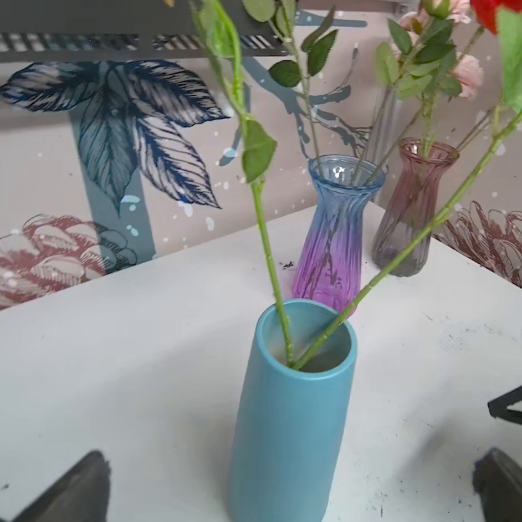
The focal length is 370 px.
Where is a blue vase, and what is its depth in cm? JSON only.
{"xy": [291, 408], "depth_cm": 24.3}
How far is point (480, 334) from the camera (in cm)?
59.4
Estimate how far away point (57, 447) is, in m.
0.394
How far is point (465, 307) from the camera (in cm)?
64.3
